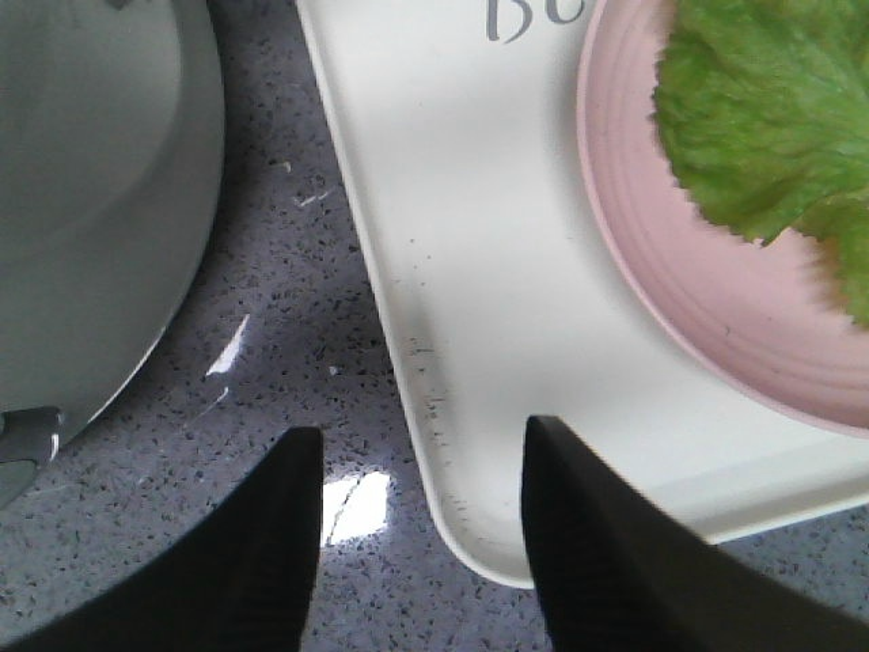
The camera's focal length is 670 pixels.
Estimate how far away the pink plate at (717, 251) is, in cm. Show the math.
Actual size ≈ 14.8 cm
Edges: (585, 42), (830, 429)
Apparent size = √((830 - 585)² + (429 - 42)²) = 458 px
Distance = focal length · actual size / apparent size = 670 · 14.8 / 458 = 21.7 cm
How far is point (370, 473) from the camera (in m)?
0.24
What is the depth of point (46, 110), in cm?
14.2
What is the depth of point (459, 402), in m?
0.23
